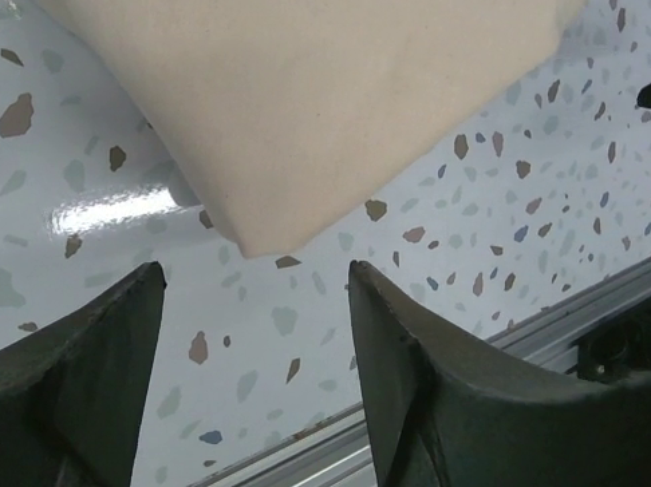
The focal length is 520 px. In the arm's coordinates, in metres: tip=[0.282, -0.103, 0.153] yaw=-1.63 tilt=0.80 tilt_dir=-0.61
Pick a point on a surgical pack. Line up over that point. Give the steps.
Surgical pack: pixel (291, 16)
Going straight down, the gripper lands at: (137, 182)
Gap right in the picture: about 0.045 m
Gap up in the picture: about 0.078 m
Picture right, in the arm's axes = (cos(yaw), sin(yaw)) = (cos(-1.63), sin(-1.63)) = (-0.059, -0.998)
Picture up, in the arm's axes = (-sin(yaw), cos(yaw)) = (0.998, -0.059)
Move = gap right * picture right + gap up * picture up = 0.045 * (-0.059, -0.998) + 0.078 * (0.998, -0.059) = (0.075, -0.050) m
Goal = tip + move = (0.282, -0.103) + (0.075, -0.050) = (0.357, -0.153) m
Distance to move = sqrt(0.075^2 + (-0.050)^2) = 0.090 m
Lined up already (within 0.02 m)? 0.090 >= 0.02, so no
